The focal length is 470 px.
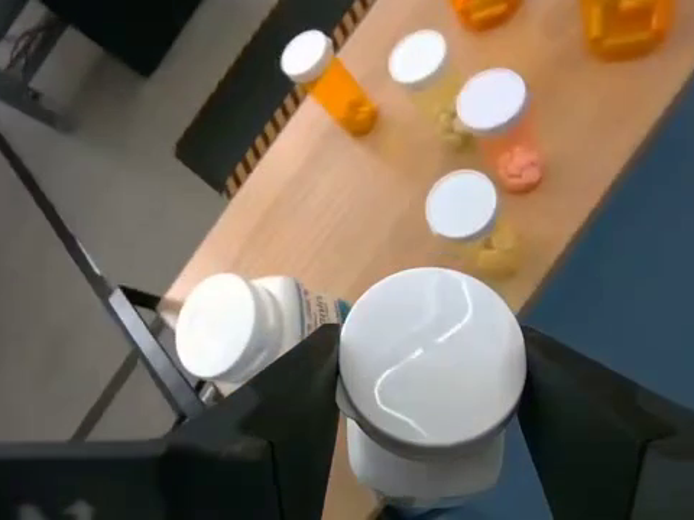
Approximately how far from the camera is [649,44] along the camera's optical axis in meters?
0.20

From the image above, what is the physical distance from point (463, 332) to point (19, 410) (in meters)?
2.46

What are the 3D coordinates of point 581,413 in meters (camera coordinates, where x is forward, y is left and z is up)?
(0.070, -0.037, -0.024)

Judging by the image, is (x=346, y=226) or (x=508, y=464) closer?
(x=346, y=226)

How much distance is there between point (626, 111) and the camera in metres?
0.20

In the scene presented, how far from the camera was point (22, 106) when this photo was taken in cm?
246.7

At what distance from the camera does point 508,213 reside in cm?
21.7

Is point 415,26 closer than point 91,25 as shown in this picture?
Yes

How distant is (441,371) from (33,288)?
2614mm

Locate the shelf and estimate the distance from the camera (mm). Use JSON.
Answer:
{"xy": [597, 137], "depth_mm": 206}

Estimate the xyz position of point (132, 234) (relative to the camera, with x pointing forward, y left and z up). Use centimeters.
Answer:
(200.8, 88.3, 10.4)

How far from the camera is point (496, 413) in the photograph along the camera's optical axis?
86mm

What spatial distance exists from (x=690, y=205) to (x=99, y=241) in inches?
87.85

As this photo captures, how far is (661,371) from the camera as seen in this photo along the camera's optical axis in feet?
0.92

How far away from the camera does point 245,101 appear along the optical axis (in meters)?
1.90

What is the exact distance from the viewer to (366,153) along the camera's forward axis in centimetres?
27.1

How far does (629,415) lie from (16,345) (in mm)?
2639
